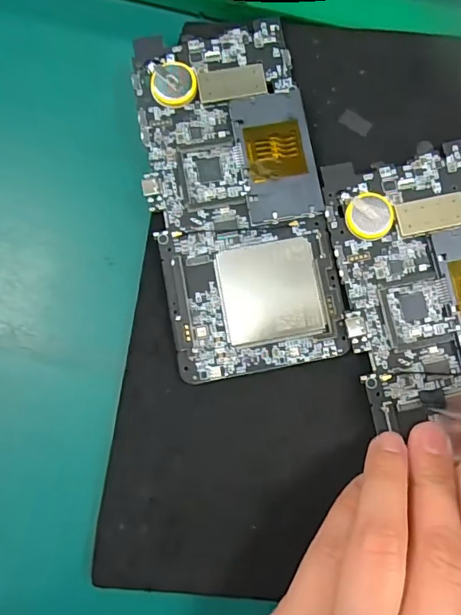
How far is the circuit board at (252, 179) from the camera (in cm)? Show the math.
Edges: (199, 22), (268, 370)
Real size ≈ 15.4 cm
Apparent size = √((268 - 199)² + (370 - 22)²) = 355 px
Focal length ≈ 460 px
Depth = focal length × real size / apparent size = 460 × 15.4 / 355 = 20.0 cm
